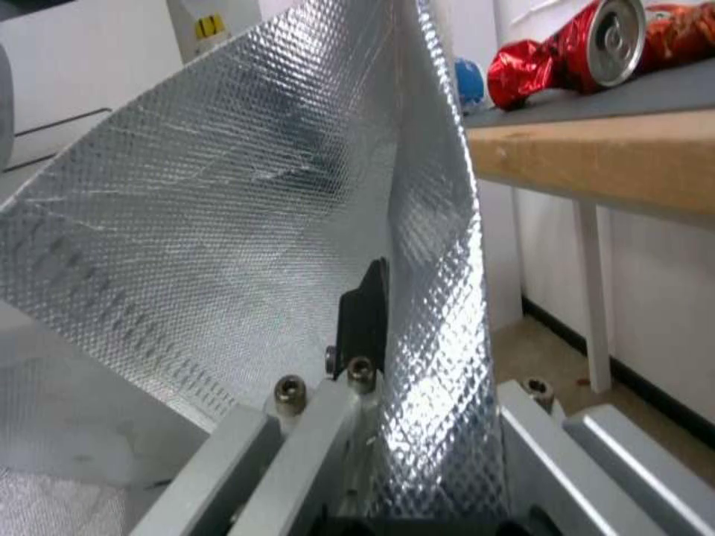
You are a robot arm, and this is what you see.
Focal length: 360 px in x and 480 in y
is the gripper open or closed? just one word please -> open
So how far away from us is the foil wall at (313, 224) in this picture in millimetres? A rough figure will do. Answer in JSON. -> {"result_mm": 166}
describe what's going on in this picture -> a shiny, silver textured sheet or bag fills much of the view, right by the metal fingers of a gripper. to the right there's a table with a dark top and a wooden edge, with crushed cans lying on it. behind that you can see pale walls and a bit of floor.
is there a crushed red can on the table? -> yes, there's a crushed red can lying on the table at the upper right.
